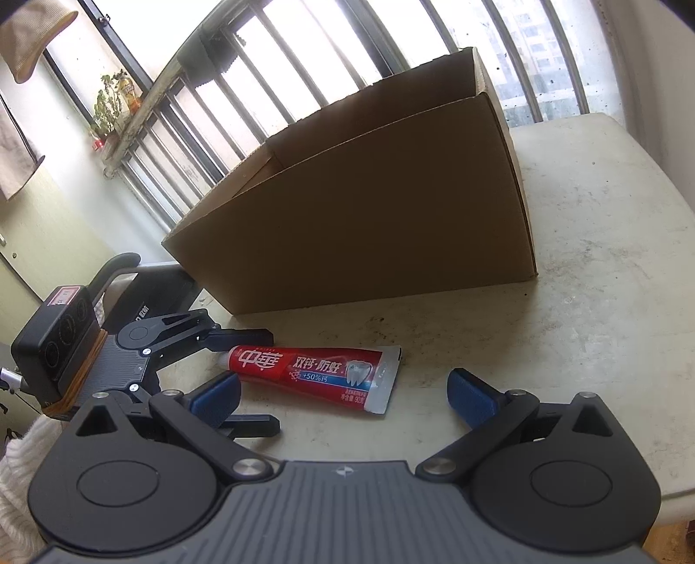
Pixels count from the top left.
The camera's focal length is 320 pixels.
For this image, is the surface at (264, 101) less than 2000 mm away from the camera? yep
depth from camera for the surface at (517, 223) 157 mm, roughly.
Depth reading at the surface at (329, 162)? It's roughly 167 mm from the lens.
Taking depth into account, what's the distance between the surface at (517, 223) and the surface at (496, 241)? 18 mm
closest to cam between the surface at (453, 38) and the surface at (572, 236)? the surface at (572, 236)
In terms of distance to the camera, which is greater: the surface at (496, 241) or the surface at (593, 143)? The surface at (593, 143) is farther.
